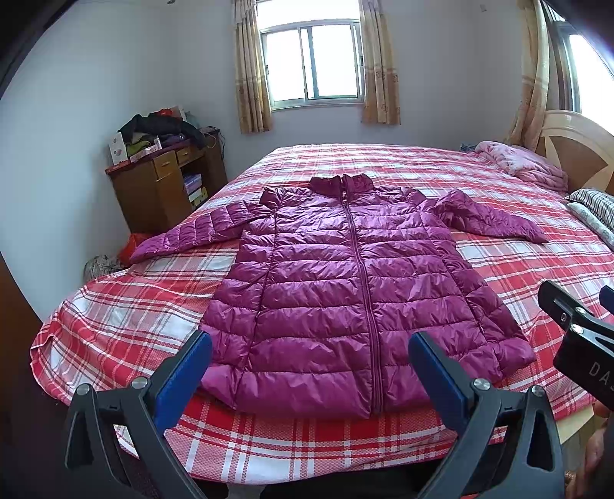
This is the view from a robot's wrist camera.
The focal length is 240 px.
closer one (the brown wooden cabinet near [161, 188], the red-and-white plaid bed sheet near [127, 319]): The red-and-white plaid bed sheet
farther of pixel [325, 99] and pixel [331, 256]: Pixel [325, 99]
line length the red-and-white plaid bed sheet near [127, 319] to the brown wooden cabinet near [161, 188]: 5 ft
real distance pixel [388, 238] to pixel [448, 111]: 8 ft
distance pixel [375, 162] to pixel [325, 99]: 5 ft
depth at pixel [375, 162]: 3 ft
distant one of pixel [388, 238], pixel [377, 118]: Pixel [377, 118]
